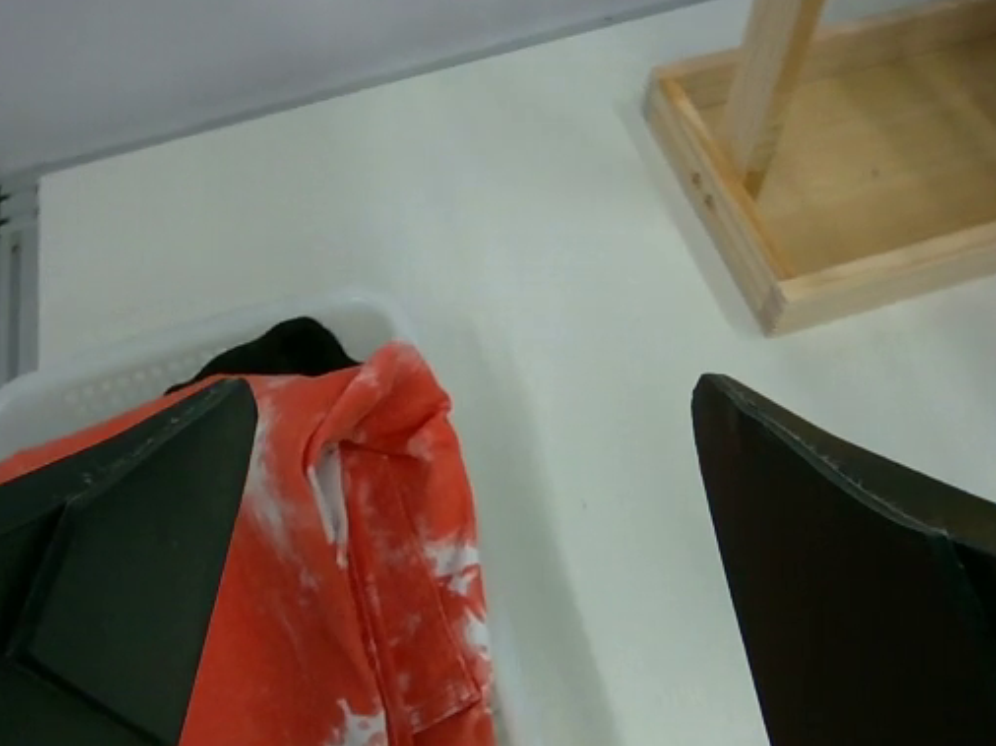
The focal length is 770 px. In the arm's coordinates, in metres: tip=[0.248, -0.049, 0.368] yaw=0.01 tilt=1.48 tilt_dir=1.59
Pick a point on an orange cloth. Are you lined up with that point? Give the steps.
Orange cloth: pixel (347, 646)
Spot straight below the gripper: (521, 684)
Gap right in the image ≈ -0.067 m
Gap up in the image ≈ -0.008 m, ignoring height (the point only appears above the landing spot because of the viewpoint)
Image right, in the arm's axes = (cos(yaw), sin(yaw)) = (cos(0.01), sin(0.01)) = (1.000, 0.010)
Image up, in the arm's axes = (-sin(yaw), cos(yaw)) = (-0.010, 1.000)
Move = gap right · image right + gap up · image up = -0.067 · (1.000, 0.010) + (-0.008) · (-0.010, 1.000) = (-0.067, -0.009) m
Goal = tip + move = (0.248, -0.049) + (-0.067, -0.009) = (0.181, -0.058) m
Distance to move = √((-0.067)² + (-0.009)²) = 0.068 m
Lined up (within 0.02 m)? 0.068 ≥ 0.02, so no
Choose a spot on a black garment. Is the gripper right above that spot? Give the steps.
Black garment: pixel (300, 347)
Spot straight below the gripper: (521, 684)
Gap right in the image ≈ -0.112 m
Gap up in the image ≈ 0.147 m
Image right, in the arm's axes = (cos(yaw), sin(yaw)) = (cos(0.01), sin(0.01)) = (1.000, 0.010)
Image up, in the arm's axes = (-sin(yaw), cos(yaw)) = (-0.010, 1.000)
Move = gap right · image right + gap up · image up = -0.112 · (1.000, 0.010) + 0.147 · (-0.010, 1.000) = (-0.113, 0.146) m
Goal = tip + move = (0.248, -0.049) + (-0.113, 0.146) = (0.135, 0.097) m
Distance to move = √((-0.113)² + 0.146²) = 0.185 m
Lined up (within 0.02 m)? 0.185 ≥ 0.02, so no
